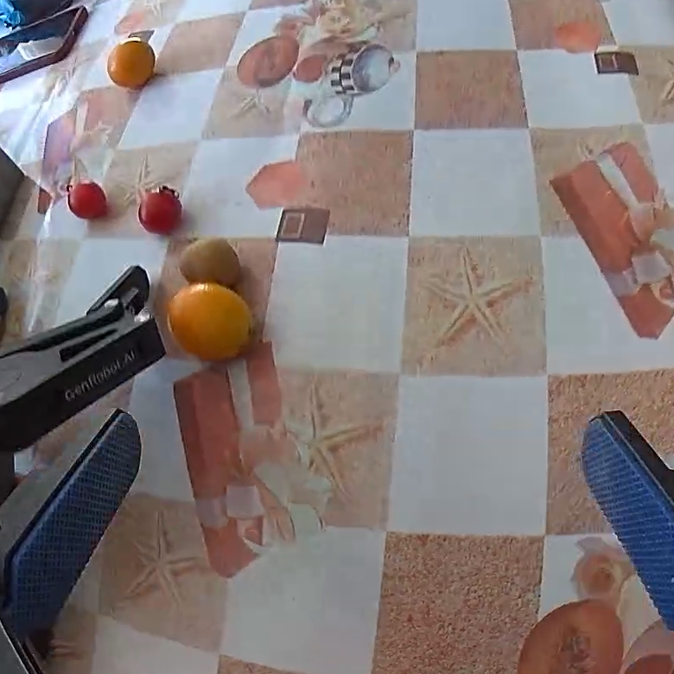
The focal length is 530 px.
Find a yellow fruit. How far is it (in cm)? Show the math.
Pixel: (211, 321)
Edges: (209, 282), (209, 360)
Span in pixels = 360 - 282 = 78 px
Actual span: about 3.1 cm
Distance = focal length * actual span / span in pixels = 530 * 3.1 / 78 = 21.1 cm
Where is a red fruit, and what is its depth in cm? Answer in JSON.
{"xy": [158, 212], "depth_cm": 24.8}
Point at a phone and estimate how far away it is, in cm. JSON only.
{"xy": [38, 44], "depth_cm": 38.7}
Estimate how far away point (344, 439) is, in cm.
20.0
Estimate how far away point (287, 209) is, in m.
0.257
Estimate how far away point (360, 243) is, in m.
0.241
